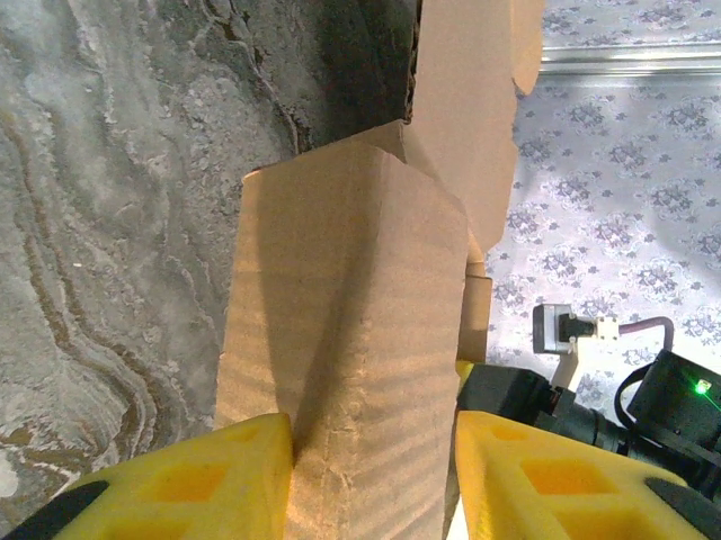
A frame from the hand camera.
[request] Work out how far the point at [480, 489] is from the camera's viewpoint. (in centimeters)
[reply] 7.5 cm
[request] Work out how far the point at [593, 405] is from the camera's viewpoint. (in centimeters)
[reply] 63.6 cm
[request] Work out how far the point at [130, 324] is from the camera's viewpoint. (in centimeters)
[reply] 13.2 cm
[request] Work out how far the point at [136, 341] is from the camera's viewpoint. (in centimeters)
[reply] 13.5 cm
[request] Work out how far the point at [320, 93] is from the camera's viewpoint. (in centimeters)
[reply] 19.9 cm
[request] Work out how far the point at [310, 218] is from the camera's viewpoint. (in centimeters)
[reply] 10.1 cm
[request] How far away does the point at [594, 104] sit from the point where this was shot, in centimeters?
[reply] 66.8 cm
[request] What is the distance between the point at [130, 324] and the point at [136, 341], measured point to point, in centimeters?
[reply] 0.6 cm
